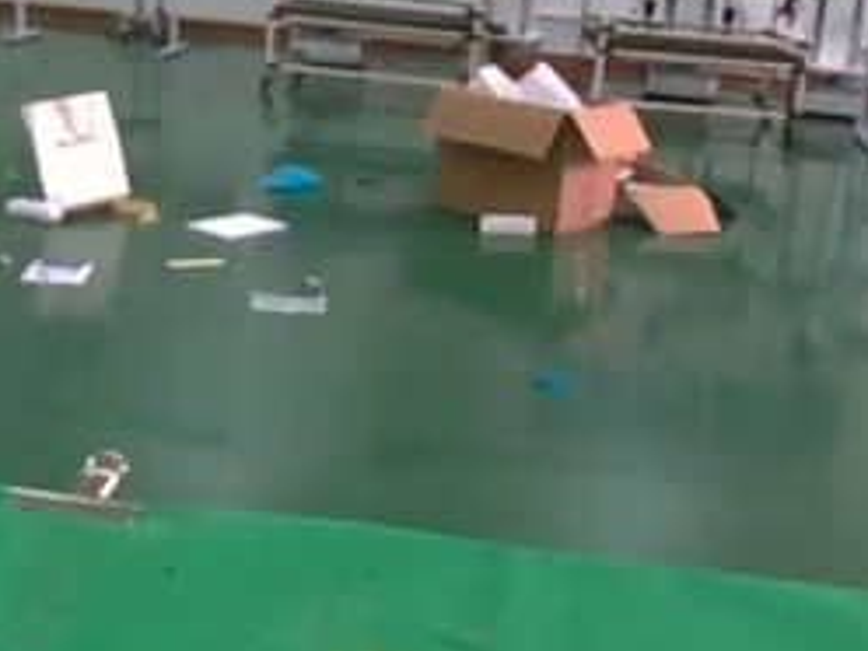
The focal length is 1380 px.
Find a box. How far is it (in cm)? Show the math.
Location: (509, 159)
Edges: (434, 152), (619, 173)
Span in the image = √((619 − 434)² + (173 − 152)²) = 186 px
Actual span ≈ 58.5 cm
Depth = focal length × actual span ÷ span in the image = 1380 × 58.5 ÷ 186 = 434.0 cm
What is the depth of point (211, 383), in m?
3.022
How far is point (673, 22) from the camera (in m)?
5.959
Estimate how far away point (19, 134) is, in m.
4.828
